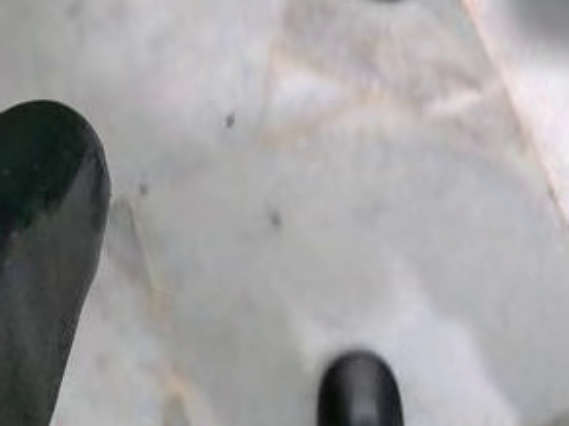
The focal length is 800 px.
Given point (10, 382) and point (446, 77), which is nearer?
point (10, 382)

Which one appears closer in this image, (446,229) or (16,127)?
(16,127)

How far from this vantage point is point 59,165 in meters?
0.090

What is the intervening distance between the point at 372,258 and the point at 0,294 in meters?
0.608

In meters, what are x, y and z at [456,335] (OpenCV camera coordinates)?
(0.142, 0.100, 0.667)

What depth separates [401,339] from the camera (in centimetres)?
66.7

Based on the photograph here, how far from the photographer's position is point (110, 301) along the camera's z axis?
667 millimetres

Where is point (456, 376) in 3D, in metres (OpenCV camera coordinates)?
(0.141, 0.133, 0.667)

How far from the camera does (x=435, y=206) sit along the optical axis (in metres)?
0.670

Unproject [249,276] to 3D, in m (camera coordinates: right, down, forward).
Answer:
(-0.029, 0.051, 0.668)

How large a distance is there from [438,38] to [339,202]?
0.546 ft

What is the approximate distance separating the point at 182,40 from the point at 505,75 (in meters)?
0.279

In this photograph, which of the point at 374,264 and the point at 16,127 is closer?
the point at 16,127

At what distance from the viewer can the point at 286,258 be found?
0.669 m

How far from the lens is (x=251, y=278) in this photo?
668mm

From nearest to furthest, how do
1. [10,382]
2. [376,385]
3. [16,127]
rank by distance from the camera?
[10,382] < [16,127] < [376,385]

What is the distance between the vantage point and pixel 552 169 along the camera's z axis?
26.44 inches

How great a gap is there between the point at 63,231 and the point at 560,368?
25.43 inches

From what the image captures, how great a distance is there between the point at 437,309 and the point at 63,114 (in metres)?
0.595

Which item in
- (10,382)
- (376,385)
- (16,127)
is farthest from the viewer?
(376,385)

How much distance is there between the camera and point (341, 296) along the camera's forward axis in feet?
2.190

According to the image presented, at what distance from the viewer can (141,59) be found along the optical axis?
67.4cm

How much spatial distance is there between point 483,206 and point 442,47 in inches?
5.51
